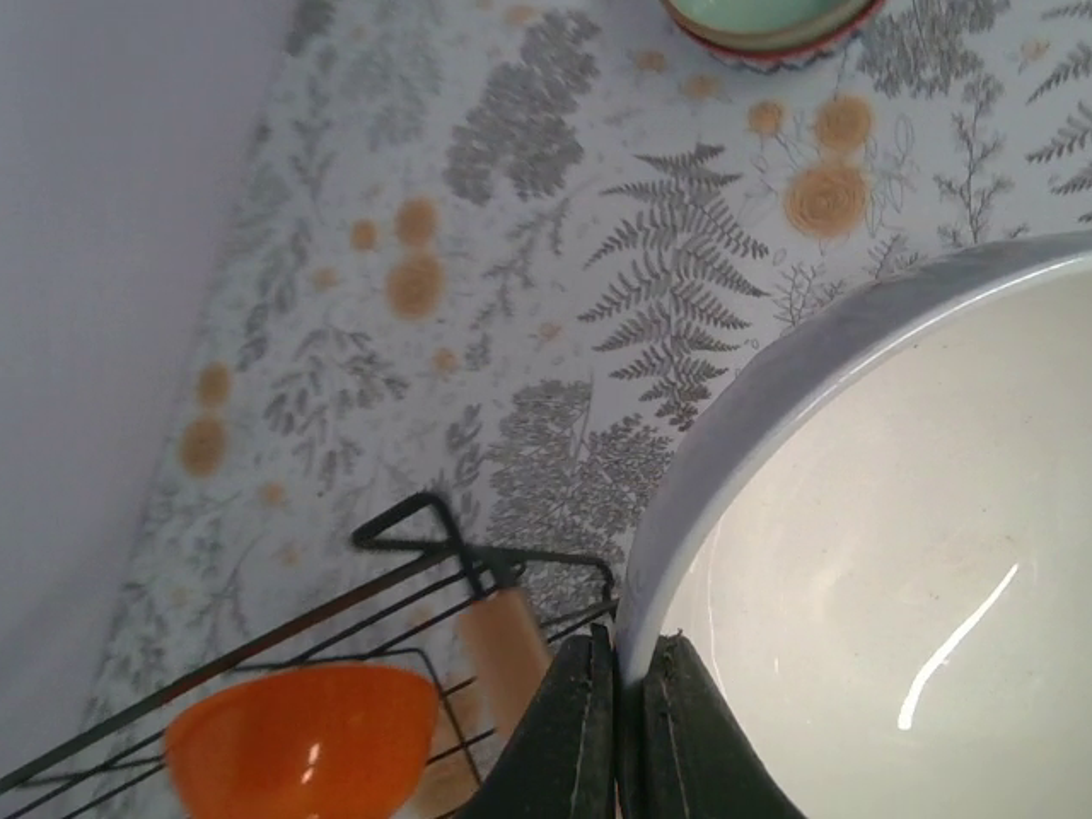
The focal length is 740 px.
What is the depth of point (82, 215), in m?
0.414
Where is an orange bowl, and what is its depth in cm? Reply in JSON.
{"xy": [299, 746], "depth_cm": 30.3}
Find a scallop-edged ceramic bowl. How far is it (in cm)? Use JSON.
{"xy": [983, 553], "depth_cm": 13.1}
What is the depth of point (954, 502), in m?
0.126
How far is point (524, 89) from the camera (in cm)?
43.9
